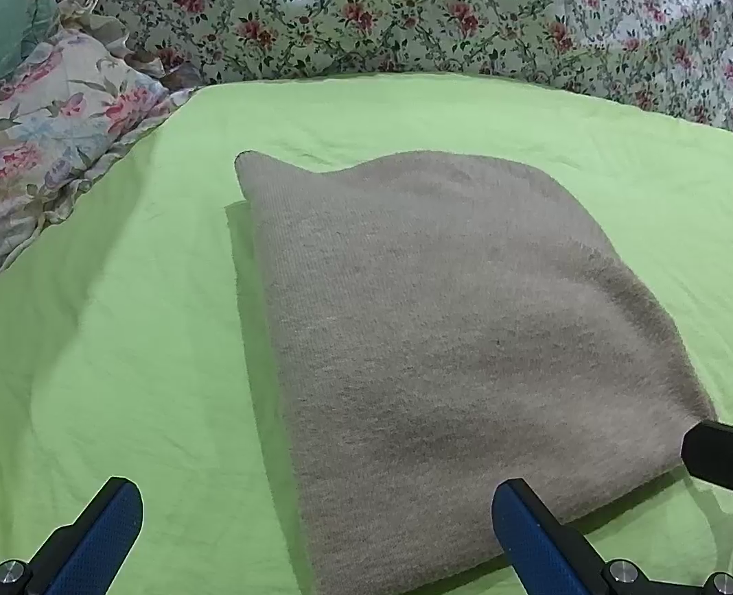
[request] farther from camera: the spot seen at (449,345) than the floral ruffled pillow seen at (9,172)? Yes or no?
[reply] No.
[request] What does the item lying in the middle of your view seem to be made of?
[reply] It seems to be made of a soft, slightly fuzzy fabric.
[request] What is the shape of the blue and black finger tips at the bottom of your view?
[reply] Long and narrow with angled tips
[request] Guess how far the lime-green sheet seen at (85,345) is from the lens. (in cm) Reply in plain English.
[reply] Close to 25.8 cm.
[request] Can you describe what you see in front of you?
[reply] A folded greyish-brown cloth item lies on a light green sheet, with floral fabric behind it, a ruffled floral pillow at the upper left and dark gripper parts along the bottom and right edges.
